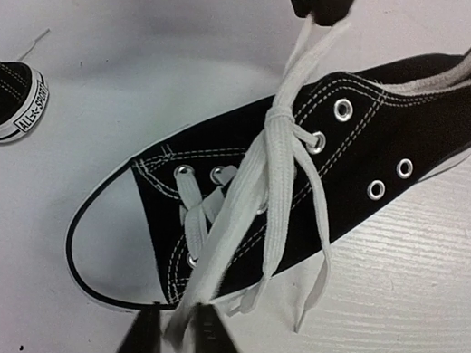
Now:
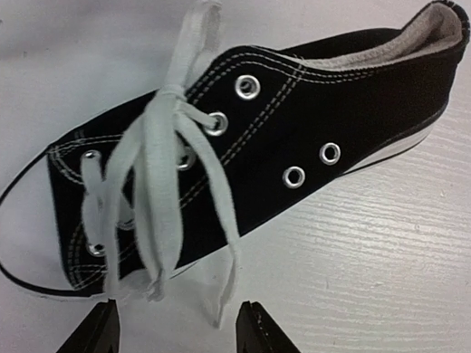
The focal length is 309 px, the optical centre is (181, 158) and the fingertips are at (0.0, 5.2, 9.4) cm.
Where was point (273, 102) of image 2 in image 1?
[361, 123]
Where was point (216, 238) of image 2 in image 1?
[305, 247]
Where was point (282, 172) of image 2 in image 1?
[366, 186]
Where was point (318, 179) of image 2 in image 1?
[393, 191]
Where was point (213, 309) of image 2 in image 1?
[292, 314]
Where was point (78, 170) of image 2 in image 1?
[173, 185]
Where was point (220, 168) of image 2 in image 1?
[321, 184]
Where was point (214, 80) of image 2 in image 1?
[317, 103]
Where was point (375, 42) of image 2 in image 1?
[437, 68]
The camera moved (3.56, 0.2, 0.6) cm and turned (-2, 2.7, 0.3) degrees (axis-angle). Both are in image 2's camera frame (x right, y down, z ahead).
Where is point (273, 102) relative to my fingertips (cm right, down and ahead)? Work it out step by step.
Same point in image 1: (361, 123)
Lens distortion: too large to triangulate
Estimated depth: about 11.1 cm
Right of the camera = (x - centre x) * depth / focal length = (273 - 181) * 11.1 / 309 = 3.3 cm
Down from the camera = (y - centre y) * depth / focal length = (102 - 158) * 11.1 / 309 = -2.0 cm
From the fingertips = (right, down, depth) - fingertips = (3.3, -2.0, 11.1) - (0.0, 5.2, 9.4) = (3.3, -7.2, 1.7) cm
Would the fingertips close on that exact spot? no
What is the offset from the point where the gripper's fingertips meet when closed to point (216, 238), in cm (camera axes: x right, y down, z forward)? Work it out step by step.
Same point in image 1: (305, 247)
Lens distortion: too large to triangulate
Estimated depth: about 11.8 cm
Right of the camera: about 1.4 cm
Down from the camera: about 3.2 cm
From the fingertips = (right, down, depth) - fingertips = (1.4, 3.2, 11.8) - (0.0, 5.2, 9.4) = (1.4, -2.0, 2.4) cm
Would the fingertips close on that exact spot? no
